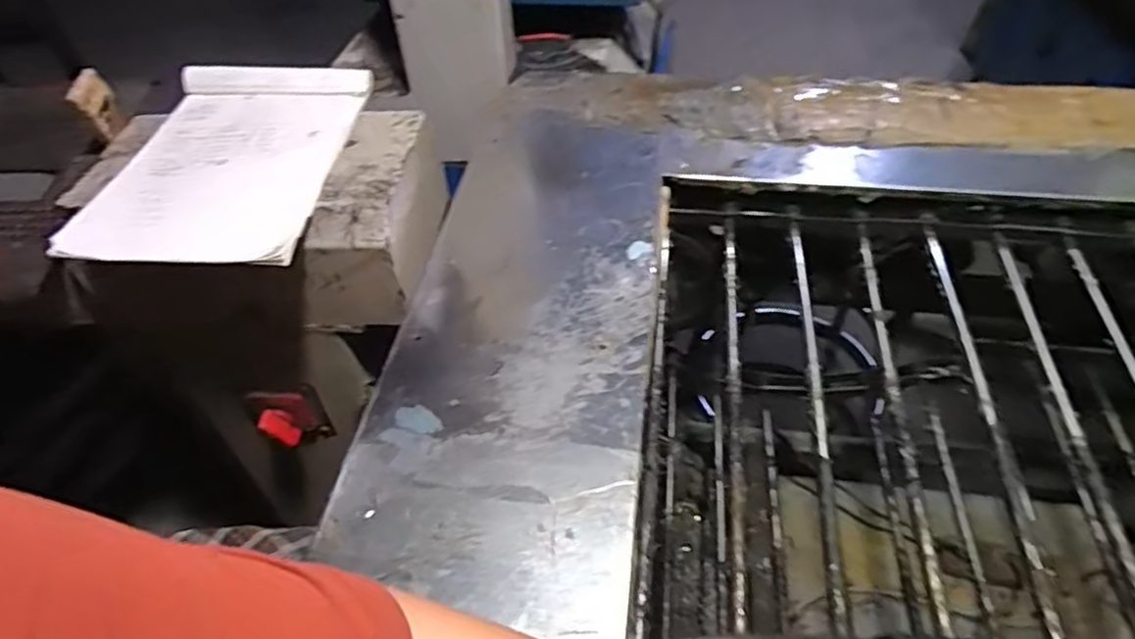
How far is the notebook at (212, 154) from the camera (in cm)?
61.1
